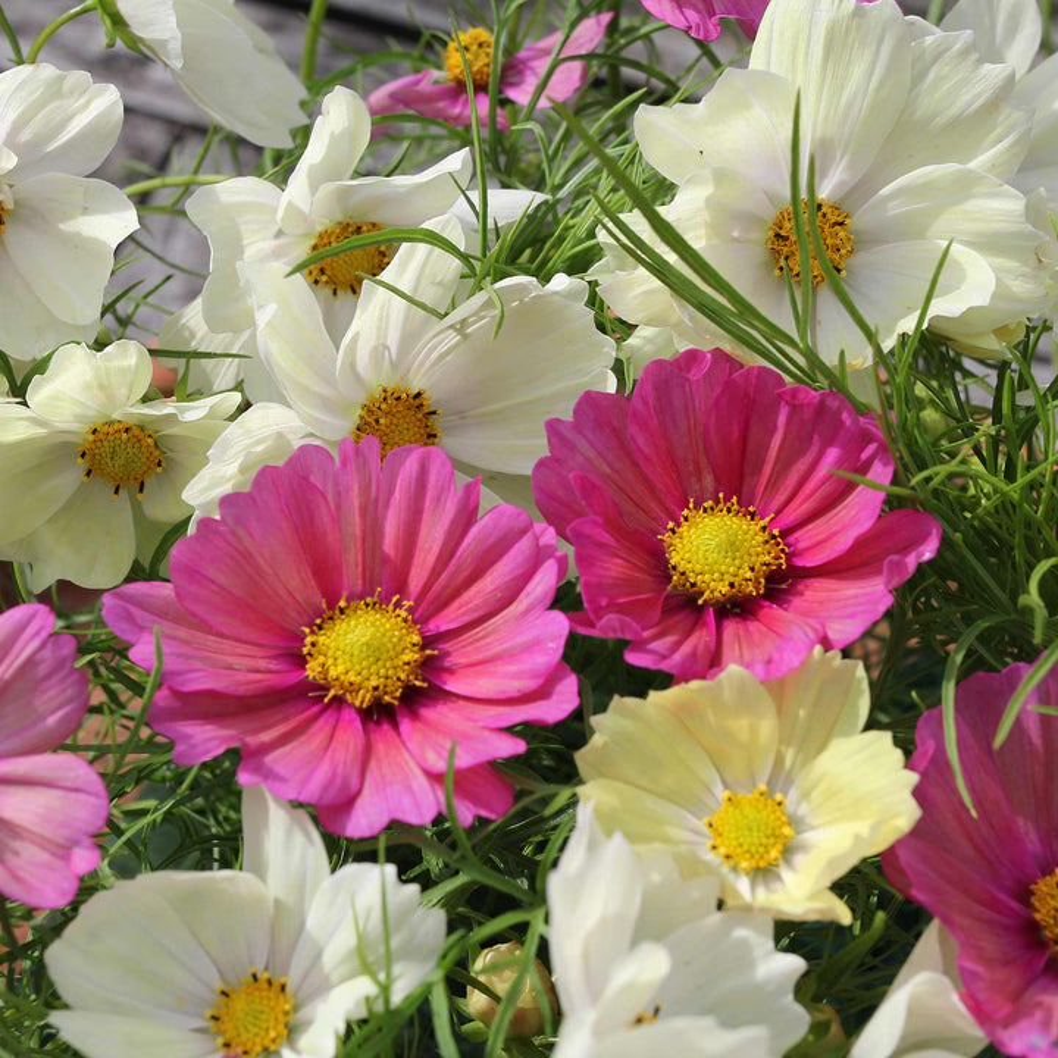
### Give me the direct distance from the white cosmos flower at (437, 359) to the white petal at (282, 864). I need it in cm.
8.8 cm.

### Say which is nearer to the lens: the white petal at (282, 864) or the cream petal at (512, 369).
The white petal.

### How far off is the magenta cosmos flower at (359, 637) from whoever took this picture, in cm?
30.2 cm.

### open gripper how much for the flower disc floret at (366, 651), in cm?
1.8 cm.

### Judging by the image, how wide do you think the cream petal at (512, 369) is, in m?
0.023 m.

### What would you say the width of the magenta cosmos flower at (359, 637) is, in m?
0.064 m.

